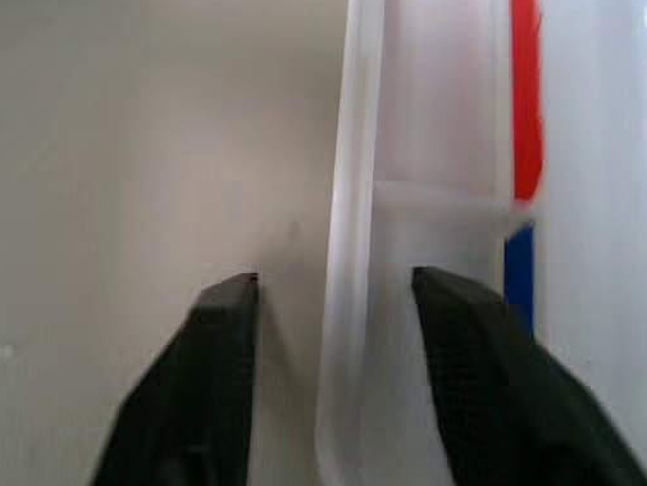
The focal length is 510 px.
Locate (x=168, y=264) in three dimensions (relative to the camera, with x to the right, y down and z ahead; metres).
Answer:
(-0.033, 0.005, 0.105)

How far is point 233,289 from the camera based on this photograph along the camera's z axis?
82mm

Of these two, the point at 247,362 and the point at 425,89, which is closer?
the point at 247,362

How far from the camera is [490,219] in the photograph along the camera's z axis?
11.7 cm

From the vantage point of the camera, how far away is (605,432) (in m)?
0.064

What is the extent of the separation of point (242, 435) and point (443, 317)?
36 millimetres

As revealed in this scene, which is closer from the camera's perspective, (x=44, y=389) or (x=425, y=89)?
(x=44, y=389)

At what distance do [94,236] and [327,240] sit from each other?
0.049m

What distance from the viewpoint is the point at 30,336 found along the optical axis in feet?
0.319

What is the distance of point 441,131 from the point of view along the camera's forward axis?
0.414 feet

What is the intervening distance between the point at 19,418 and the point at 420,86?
11.5 centimetres

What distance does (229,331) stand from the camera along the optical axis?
0.071 metres

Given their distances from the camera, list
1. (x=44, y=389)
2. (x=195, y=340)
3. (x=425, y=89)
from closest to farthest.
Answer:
(x=195, y=340) < (x=44, y=389) < (x=425, y=89)

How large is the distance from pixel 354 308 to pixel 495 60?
3.05 inches

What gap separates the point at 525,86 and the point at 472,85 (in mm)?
14

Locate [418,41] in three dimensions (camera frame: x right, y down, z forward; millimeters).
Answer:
(24, -52, 131)

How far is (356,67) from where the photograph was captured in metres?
0.124

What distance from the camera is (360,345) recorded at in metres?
0.100

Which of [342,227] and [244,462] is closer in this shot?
[244,462]

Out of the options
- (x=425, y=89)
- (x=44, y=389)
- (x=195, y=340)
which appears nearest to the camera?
(x=195, y=340)

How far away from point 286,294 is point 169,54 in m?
0.065

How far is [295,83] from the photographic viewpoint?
0.120 meters

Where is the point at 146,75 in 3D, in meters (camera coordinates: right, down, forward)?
(-0.042, -0.040, 0.117)
